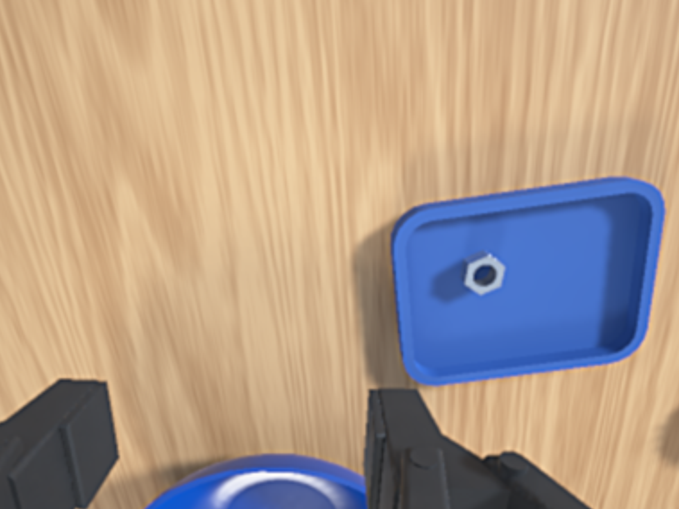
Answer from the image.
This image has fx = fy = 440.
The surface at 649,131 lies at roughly 19.4 cm from the camera.
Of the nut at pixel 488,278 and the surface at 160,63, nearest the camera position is the surface at 160,63.
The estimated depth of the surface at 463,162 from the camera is 19.4 cm.
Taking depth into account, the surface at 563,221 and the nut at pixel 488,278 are 4.0 cm apart.
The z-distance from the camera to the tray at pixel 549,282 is 21.0 cm.
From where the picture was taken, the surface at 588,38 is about 18.2 cm away.
